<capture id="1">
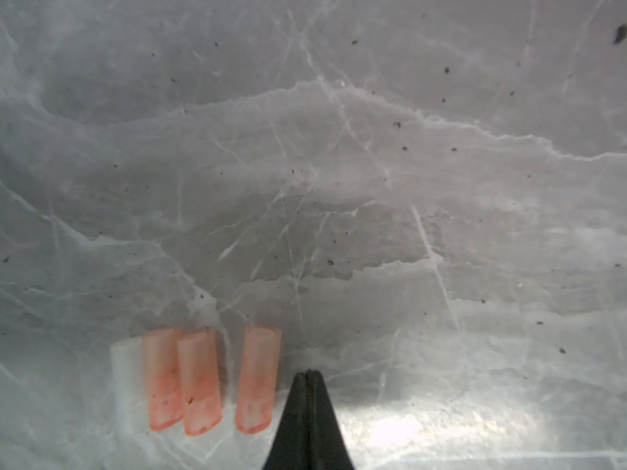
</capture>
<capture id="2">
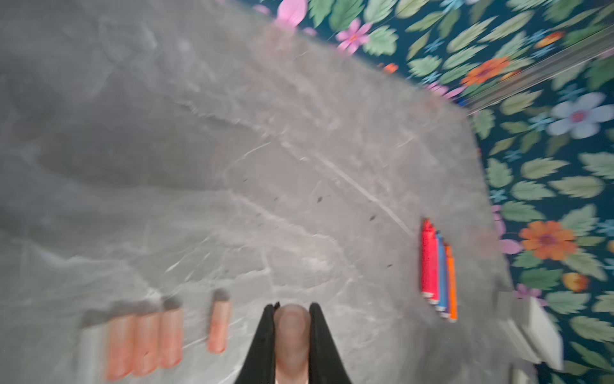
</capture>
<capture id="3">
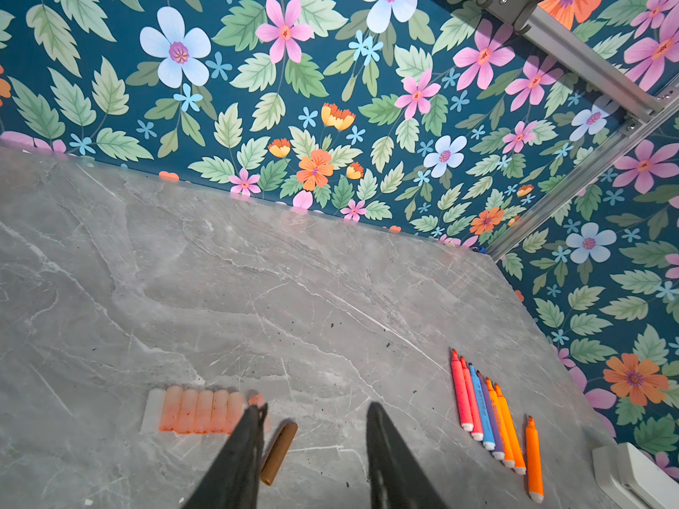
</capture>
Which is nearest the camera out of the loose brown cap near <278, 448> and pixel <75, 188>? the loose brown cap near <278, 448>
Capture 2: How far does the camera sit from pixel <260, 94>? 26.8 cm
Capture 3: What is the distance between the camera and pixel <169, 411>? 26.3 cm
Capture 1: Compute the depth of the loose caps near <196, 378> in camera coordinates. 11.0 cm
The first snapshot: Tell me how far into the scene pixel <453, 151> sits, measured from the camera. 10.9 cm
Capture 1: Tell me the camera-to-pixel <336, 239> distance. 11.3 cm
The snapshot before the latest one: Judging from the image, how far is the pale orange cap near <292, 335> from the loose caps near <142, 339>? 14.6 cm
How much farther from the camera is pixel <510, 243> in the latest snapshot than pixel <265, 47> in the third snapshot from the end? 71.2 cm
